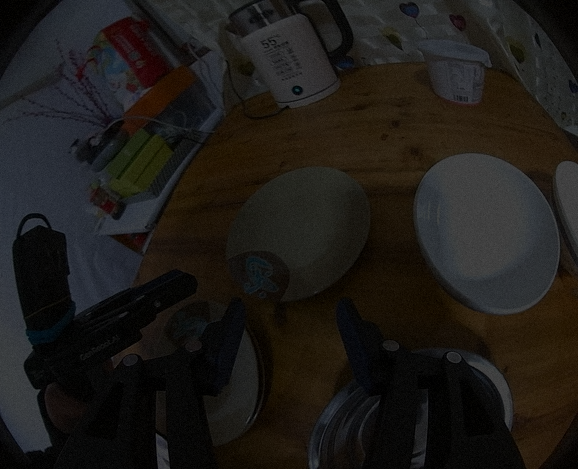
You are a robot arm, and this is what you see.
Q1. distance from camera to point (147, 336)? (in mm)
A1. 261

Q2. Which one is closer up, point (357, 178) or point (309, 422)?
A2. point (309, 422)

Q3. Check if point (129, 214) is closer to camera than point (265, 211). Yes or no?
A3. No

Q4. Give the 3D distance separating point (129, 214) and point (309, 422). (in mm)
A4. 695

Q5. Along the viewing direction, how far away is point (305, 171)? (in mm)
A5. 236

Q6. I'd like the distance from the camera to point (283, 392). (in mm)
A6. 154

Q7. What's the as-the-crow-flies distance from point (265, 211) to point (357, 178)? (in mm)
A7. 107

